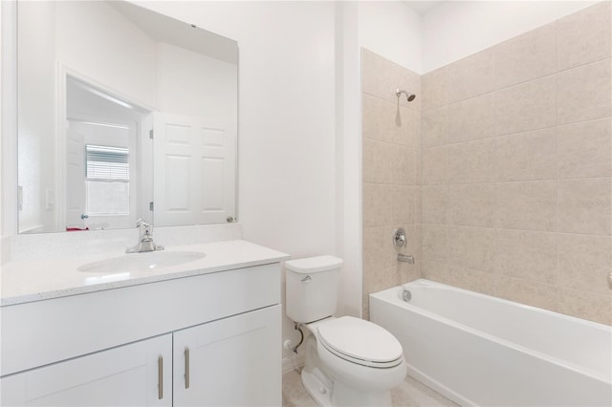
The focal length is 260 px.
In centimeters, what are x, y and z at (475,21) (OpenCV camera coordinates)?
(124, -133, 190)

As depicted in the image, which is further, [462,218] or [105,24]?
[462,218]

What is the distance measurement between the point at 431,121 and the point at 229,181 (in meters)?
1.72

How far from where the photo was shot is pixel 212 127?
1.44 meters

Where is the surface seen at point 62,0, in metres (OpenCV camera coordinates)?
(-1.03, -0.86, 1.10)

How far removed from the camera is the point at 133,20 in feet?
4.10

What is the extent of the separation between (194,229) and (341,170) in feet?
3.50

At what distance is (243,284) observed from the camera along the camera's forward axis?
0.99 m

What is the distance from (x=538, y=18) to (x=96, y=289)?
103 inches

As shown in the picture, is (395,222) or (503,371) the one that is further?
(395,222)

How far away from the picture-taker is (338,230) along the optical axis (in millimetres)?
1938

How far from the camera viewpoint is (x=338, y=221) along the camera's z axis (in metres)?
1.93

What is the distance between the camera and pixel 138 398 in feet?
2.61

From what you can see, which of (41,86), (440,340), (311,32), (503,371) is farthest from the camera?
(311,32)

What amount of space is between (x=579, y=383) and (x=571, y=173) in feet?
3.59

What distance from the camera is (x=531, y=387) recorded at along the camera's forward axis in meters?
1.18

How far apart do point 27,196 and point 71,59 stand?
0.60 meters

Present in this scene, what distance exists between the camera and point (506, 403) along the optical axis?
126 centimetres

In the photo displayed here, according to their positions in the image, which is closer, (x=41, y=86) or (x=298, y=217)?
(x=41, y=86)

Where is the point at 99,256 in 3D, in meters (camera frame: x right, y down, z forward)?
(-0.86, 0.22, 1.09)

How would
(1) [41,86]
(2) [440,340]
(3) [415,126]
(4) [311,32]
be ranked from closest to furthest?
(1) [41,86] → (2) [440,340] → (4) [311,32] → (3) [415,126]

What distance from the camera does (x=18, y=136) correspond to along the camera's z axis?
40.1 inches

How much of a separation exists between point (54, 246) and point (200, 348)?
752 millimetres
